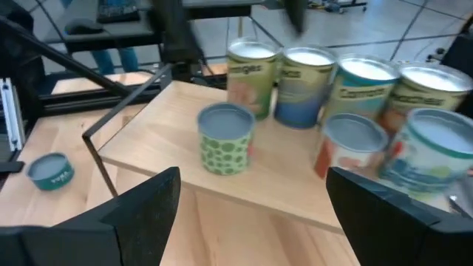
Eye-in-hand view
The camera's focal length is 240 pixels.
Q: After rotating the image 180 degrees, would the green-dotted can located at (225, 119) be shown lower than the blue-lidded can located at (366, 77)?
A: no
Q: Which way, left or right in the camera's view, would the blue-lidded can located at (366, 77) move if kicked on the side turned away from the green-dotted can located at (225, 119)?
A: left
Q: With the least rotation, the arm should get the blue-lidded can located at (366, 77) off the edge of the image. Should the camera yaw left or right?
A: left
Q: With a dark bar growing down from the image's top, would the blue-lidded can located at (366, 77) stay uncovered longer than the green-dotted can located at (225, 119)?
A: no
